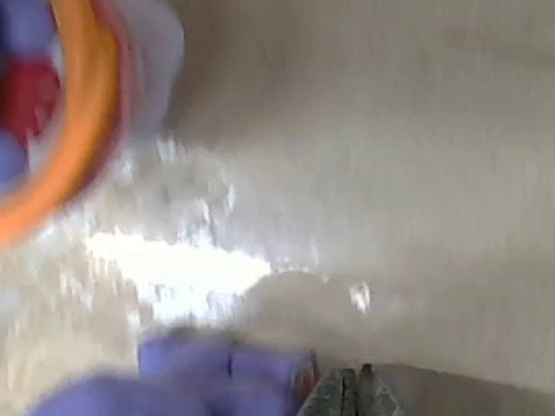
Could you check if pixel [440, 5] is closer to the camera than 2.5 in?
no

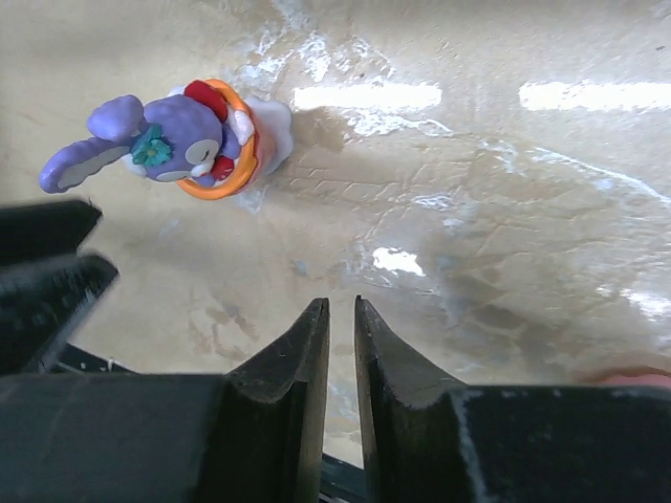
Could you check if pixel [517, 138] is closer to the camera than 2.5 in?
no

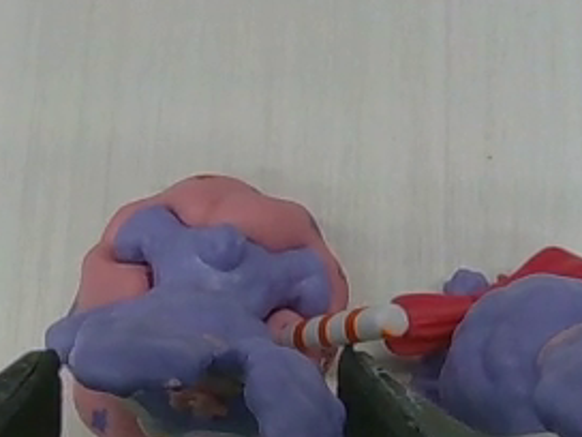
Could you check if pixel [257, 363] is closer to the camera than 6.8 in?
yes

